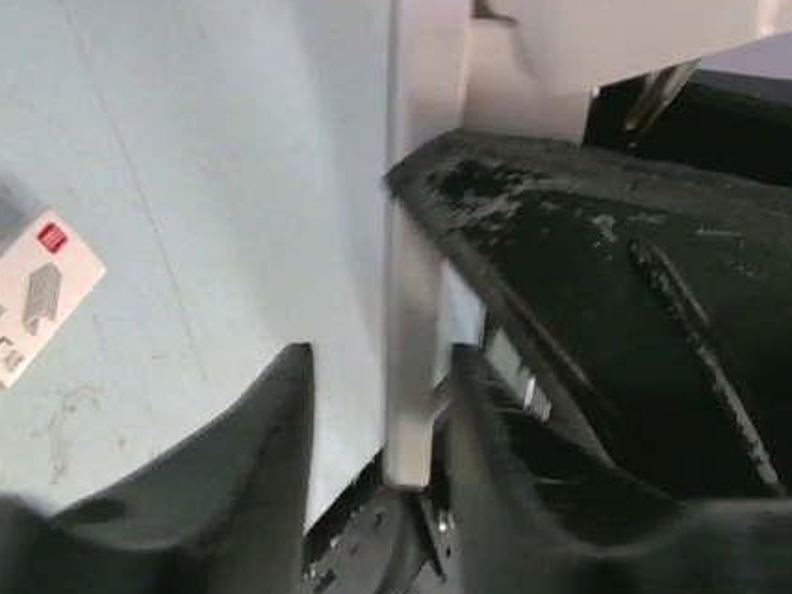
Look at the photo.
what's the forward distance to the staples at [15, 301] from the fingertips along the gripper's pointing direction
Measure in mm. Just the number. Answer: 67
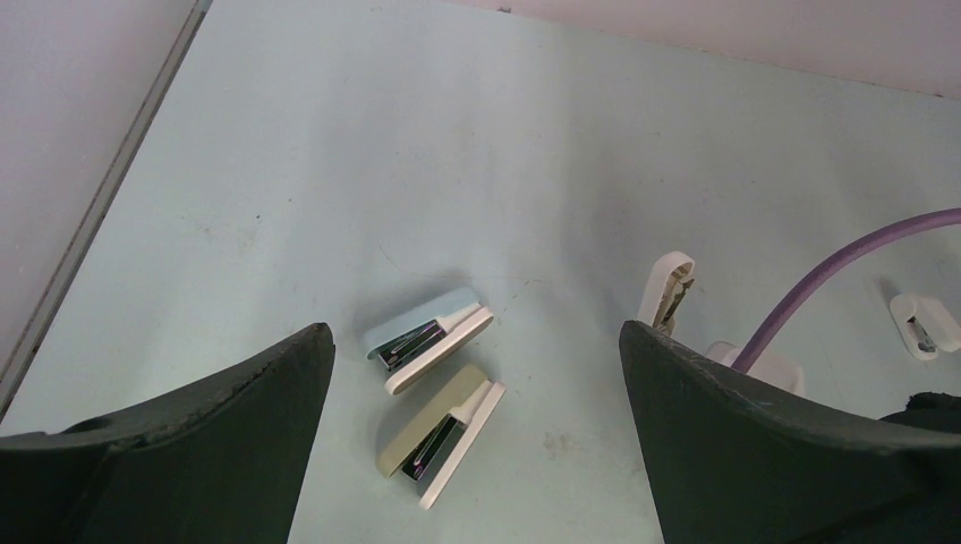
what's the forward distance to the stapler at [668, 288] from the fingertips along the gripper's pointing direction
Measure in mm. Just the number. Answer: 133
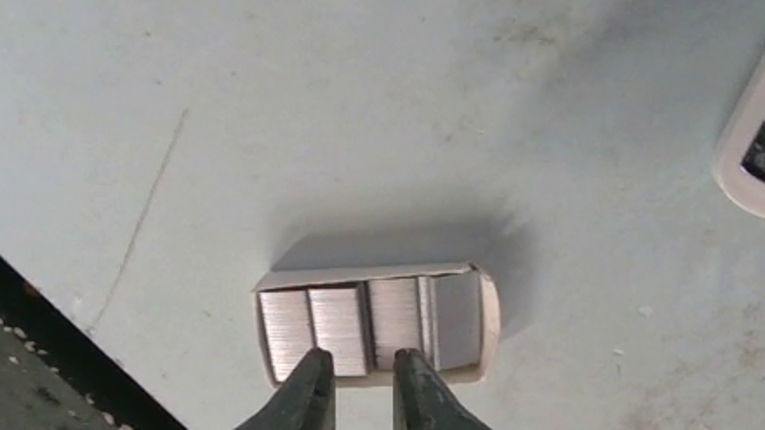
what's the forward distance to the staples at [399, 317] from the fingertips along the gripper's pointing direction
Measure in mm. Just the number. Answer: 29
